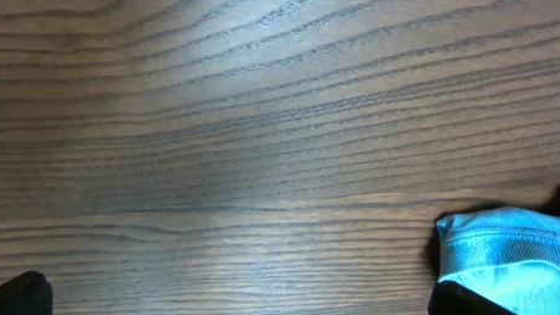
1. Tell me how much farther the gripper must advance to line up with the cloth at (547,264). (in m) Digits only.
0.098
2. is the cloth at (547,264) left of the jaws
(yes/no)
no
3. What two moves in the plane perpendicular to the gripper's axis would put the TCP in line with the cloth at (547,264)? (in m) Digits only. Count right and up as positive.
[0.169, -0.078]
